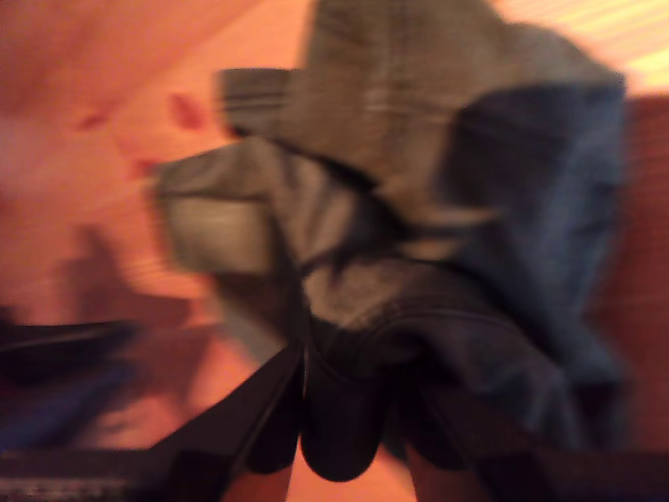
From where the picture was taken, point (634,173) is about 0.130 m away.
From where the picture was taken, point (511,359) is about 0.099 m away.
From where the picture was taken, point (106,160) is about 0.334 m away.
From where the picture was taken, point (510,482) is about 0.062 m away.
